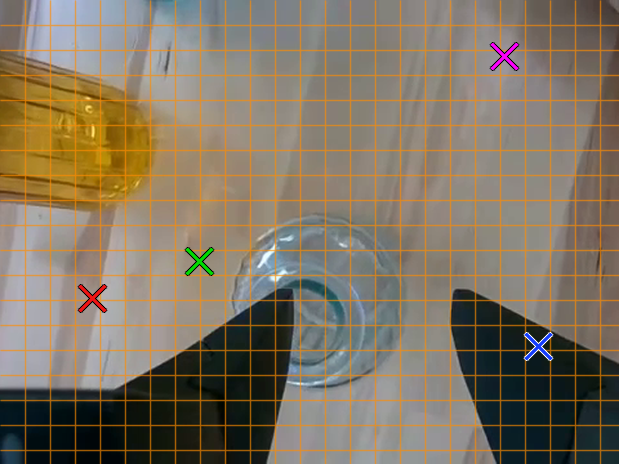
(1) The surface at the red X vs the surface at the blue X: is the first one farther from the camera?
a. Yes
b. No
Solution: a.
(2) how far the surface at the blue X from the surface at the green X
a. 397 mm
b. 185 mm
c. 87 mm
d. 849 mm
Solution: b.
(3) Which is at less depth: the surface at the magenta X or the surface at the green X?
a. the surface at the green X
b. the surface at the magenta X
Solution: b.
